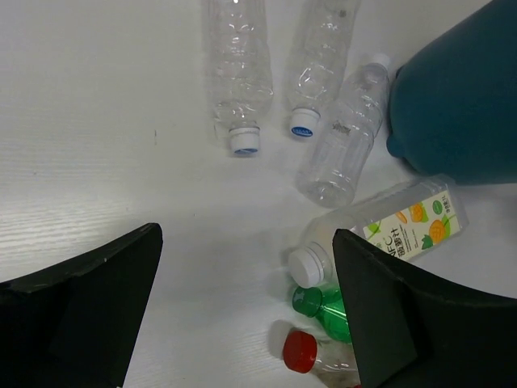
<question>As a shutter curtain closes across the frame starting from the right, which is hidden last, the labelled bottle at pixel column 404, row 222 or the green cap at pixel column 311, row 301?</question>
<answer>the green cap</answer>
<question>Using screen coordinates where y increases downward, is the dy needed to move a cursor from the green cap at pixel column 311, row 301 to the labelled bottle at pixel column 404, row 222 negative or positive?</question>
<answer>negative</answer>
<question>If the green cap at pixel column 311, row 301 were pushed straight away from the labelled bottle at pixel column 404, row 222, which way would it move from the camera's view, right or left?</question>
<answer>left</answer>
